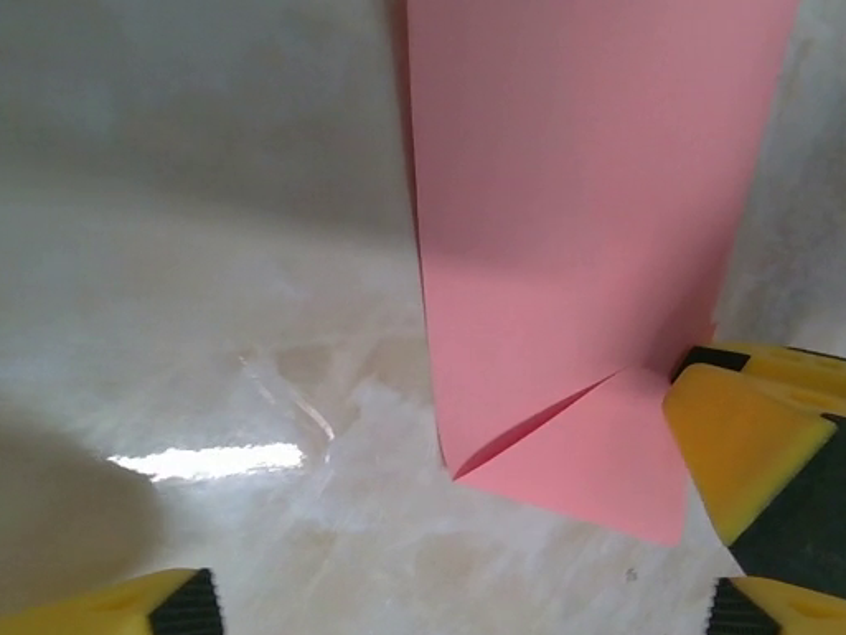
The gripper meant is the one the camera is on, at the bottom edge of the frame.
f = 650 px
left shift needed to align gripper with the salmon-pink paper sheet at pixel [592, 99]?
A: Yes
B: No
B
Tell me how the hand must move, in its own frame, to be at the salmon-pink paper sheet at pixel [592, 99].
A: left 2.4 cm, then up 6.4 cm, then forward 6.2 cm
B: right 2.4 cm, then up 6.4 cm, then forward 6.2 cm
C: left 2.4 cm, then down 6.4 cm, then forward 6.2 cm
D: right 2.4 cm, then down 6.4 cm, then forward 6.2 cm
B
